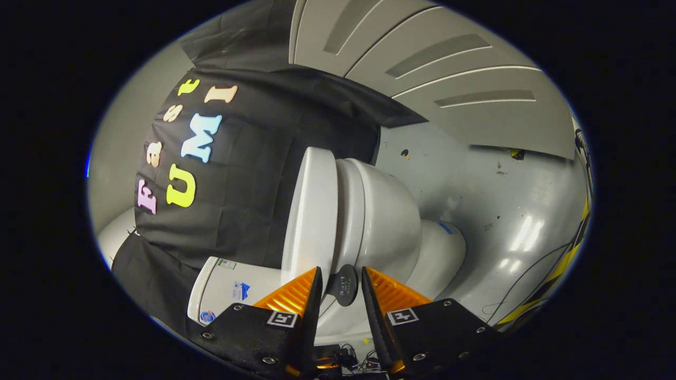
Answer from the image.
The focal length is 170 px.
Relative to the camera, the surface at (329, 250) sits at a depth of 14.9 cm.
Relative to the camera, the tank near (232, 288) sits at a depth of 34.5 cm.
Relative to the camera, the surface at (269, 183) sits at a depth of 101.9 cm.
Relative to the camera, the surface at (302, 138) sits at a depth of 104.9 cm.
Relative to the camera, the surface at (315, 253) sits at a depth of 14.5 cm.
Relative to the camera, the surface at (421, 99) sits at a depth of 27.3 cm.
